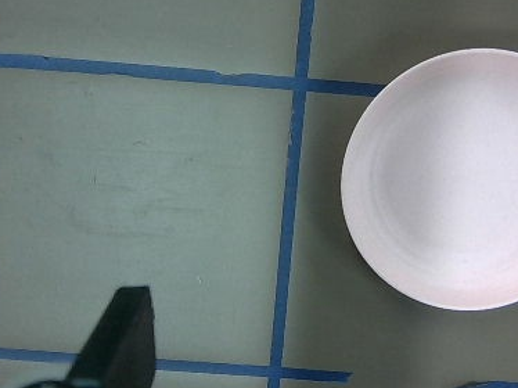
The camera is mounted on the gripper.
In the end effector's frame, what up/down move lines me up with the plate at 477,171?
down 2.0 inches
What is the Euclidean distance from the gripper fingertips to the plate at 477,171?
roughly 14.0 inches
